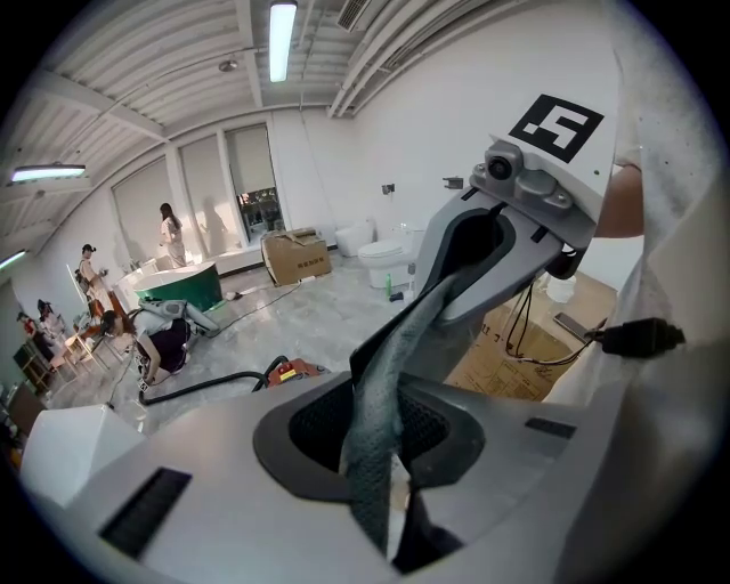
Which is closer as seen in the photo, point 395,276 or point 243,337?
point 243,337

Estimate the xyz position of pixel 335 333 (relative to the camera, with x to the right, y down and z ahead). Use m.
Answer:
(-0.230, 0.361, 1.365)

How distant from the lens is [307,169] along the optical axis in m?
2.609

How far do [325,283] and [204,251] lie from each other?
2.586m

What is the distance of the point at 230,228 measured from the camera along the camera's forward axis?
8.441 ft

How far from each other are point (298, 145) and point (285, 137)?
265 millimetres

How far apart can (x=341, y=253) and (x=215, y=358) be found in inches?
96.88

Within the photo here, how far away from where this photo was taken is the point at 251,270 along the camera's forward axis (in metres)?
2.877

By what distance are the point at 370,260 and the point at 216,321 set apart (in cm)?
187.5

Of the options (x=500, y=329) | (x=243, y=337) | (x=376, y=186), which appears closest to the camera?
(x=500, y=329)

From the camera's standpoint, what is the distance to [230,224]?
2543 mm

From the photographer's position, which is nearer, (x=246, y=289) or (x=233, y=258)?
(x=246, y=289)

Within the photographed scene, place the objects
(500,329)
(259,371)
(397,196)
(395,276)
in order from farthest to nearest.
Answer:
(397,196) > (395,276) > (259,371) > (500,329)

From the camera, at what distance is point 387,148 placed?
202.3cm

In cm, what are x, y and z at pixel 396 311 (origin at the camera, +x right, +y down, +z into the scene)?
(29.5, 20.8, 155.3)

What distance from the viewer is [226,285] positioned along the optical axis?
95.16 inches

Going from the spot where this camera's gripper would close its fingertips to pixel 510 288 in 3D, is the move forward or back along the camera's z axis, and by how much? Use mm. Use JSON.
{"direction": "back", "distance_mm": 21}

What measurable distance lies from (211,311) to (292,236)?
1.452 meters

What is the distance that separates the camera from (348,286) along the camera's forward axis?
203.1 cm

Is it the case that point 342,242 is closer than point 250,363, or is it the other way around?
point 250,363

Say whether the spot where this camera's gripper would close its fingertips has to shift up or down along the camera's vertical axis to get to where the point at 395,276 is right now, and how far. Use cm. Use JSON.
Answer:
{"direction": "up", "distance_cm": 19.6}

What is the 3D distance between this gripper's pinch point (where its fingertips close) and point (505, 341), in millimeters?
627

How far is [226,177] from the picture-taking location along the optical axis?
215.0 cm

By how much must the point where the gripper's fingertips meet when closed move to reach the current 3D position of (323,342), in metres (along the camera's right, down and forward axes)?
(-0.325, 0.363, 1.178)

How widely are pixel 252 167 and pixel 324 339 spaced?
3.189 m

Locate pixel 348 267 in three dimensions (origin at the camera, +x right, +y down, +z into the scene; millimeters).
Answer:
(-235, -328, 2549)

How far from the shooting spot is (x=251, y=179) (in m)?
2.419
